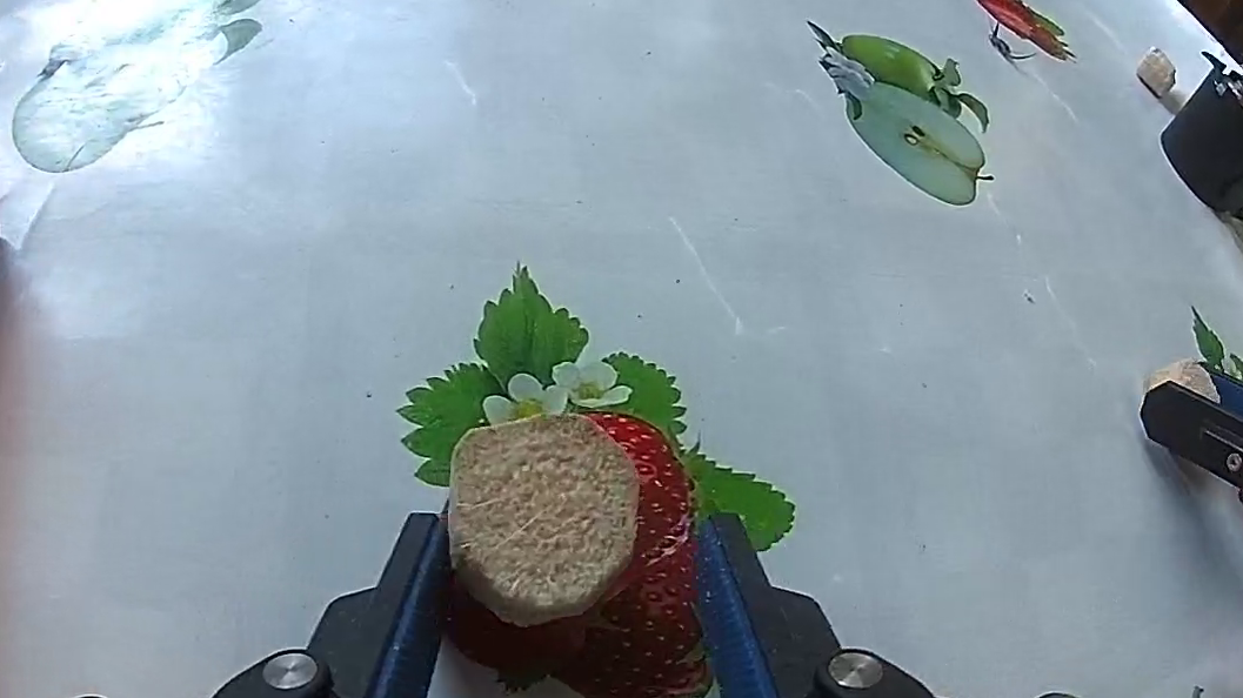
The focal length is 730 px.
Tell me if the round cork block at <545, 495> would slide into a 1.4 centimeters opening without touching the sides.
no
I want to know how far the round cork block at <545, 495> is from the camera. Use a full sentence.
The distance from the camera to the round cork block at <545, 495> comes out to 11.1 centimeters.
